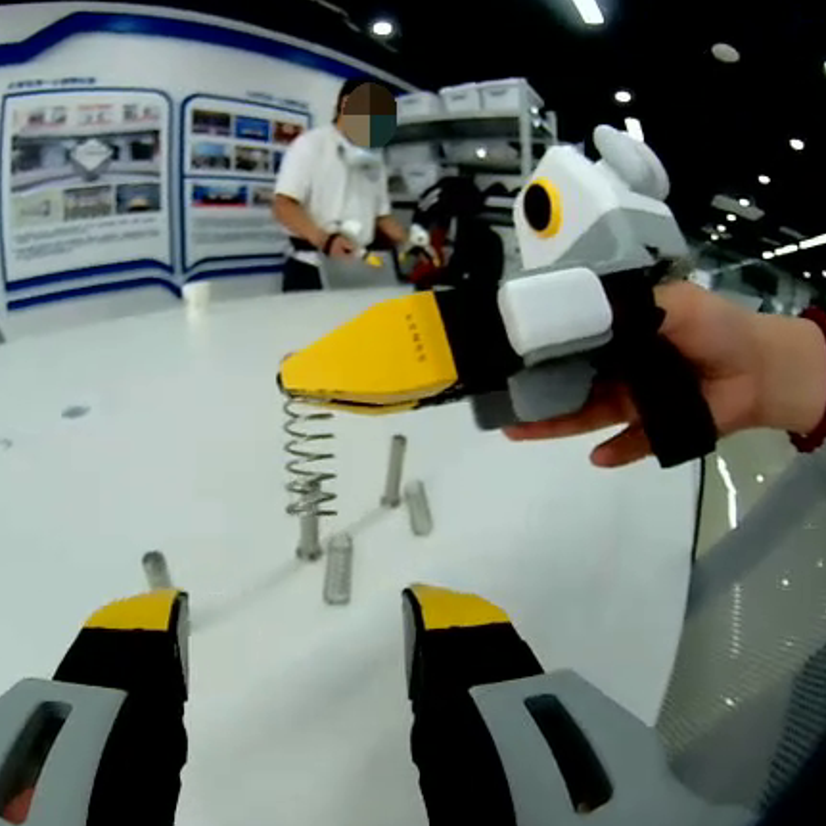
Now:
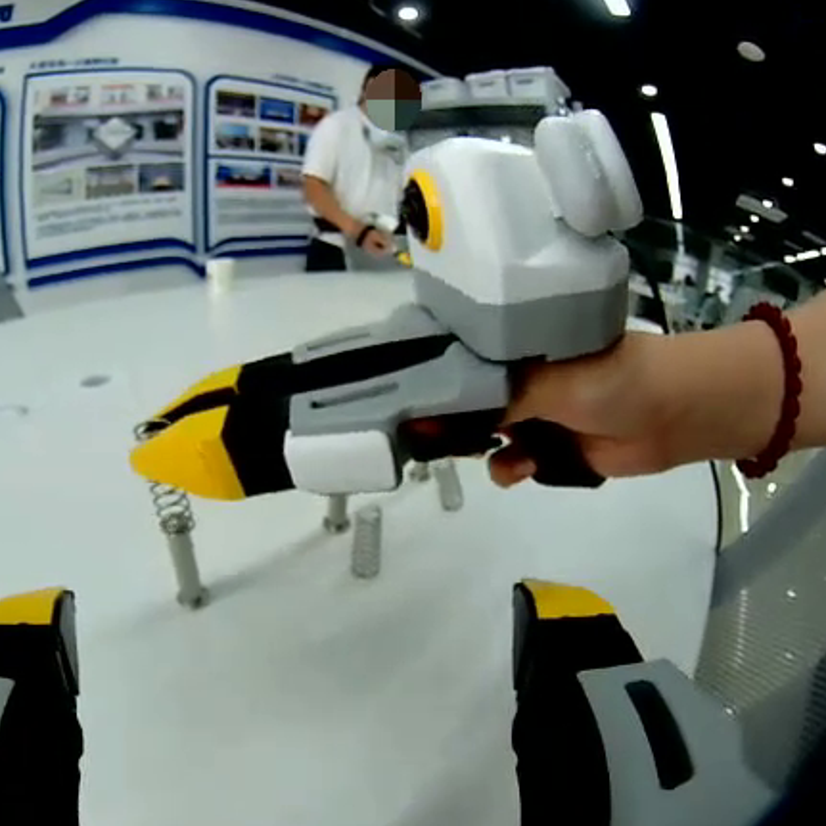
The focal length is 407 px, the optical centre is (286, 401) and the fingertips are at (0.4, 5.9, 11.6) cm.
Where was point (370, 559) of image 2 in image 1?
[342, 586]
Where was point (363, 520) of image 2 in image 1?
[334, 548]
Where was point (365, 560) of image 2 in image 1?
[337, 587]
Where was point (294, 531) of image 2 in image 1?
[267, 562]
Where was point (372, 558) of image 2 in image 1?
[345, 585]
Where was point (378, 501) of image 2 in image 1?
[349, 529]
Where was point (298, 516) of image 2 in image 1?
[272, 547]
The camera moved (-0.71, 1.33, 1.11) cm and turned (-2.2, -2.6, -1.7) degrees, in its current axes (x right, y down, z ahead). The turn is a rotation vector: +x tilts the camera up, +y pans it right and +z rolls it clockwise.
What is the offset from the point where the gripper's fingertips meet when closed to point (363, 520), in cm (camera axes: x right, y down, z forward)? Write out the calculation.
In image 1: (334, 548)
Lens distortion: small
Corrected for the turn = (334, 548) rotated by (2.2, 2.6, 1.7) degrees = (348, 533)
Disparity in x = 348 - 363 = -15 px
Pixels from centre = 348 - 286 = 62 px
Depth = (focal length × move right - pixels from centre × move ahead) / disparity = (407 × (-0.71) - 62 × 1.11) / (-15) = (-288.97 - 68.82) / (-15) = -357.79 / (-15) = 23.9 cm
Right of the camera ≈ 4.7 cm
Down from the camera ≈ 7.3 cm
From the fingertips = (right, down, depth) - fingertips = (4.7, 7.3, 23.9) - (0.4, 5.9, 11.6) = (4.3, 1.4, 12.3) cm
Is that point where the fingertips would close? no
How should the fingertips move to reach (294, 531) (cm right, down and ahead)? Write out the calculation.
In image 1: (267, 562)
Lens distortion: too large to triangulate
Depth by eye ≈ 24.3 cm
Right of the camera ≈ 0.5 cm
Down from the camera ≈ 8.1 cm
From the fingertips = (right, down, depth) - fingertips = (0.5, 8.1, 24.3) - (0.4, 5.9, 11.6) = (0.1, 2.2, 12.7) cm
Is that point where the fingertips would close? no
